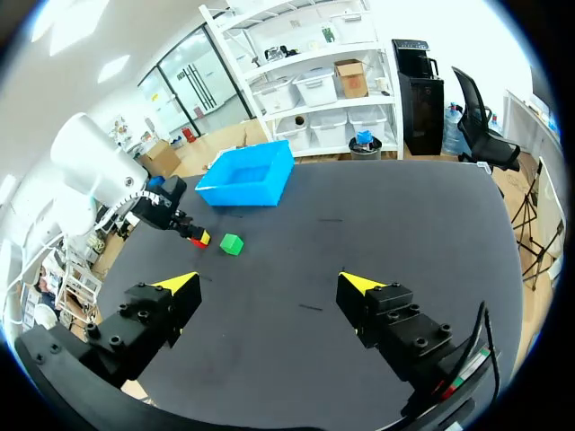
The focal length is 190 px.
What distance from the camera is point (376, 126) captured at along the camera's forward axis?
1.194m

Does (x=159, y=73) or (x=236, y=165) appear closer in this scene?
(x=236, y=165)

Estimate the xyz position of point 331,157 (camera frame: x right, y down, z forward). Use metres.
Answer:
(0.480, -0.459, 1.577)

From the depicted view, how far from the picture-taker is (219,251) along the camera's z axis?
0.390 metres

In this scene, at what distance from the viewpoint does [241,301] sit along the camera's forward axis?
0.963 ft

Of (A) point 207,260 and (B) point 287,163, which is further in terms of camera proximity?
(B) point 287,163

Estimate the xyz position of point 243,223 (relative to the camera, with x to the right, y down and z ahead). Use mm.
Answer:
(-74, 30, 422)

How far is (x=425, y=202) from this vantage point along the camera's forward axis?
0.274 metres

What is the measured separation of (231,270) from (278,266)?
9.8 centimetres

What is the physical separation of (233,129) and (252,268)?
342.4 cm

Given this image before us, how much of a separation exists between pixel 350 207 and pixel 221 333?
0.324 meters

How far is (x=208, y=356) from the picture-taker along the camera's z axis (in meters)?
0.233

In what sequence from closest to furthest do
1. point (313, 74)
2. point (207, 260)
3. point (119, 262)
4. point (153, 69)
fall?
point (207, 260)
point (119, 262)
point (313, 74)
point (153, 69)

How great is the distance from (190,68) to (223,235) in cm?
412.8

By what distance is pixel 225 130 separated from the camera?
3.464 m

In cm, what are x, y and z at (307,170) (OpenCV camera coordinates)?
(7.6, -9.9, 46.6)

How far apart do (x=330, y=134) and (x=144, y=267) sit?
148.4cm

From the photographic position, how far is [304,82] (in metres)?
1.081

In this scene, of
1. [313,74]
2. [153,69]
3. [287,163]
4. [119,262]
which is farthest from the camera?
[153,69]

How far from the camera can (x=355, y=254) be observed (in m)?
0.277

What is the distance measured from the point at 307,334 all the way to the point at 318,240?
0.525 ft

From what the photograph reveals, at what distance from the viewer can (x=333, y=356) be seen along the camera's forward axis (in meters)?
0.186

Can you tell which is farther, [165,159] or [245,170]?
[165,159]
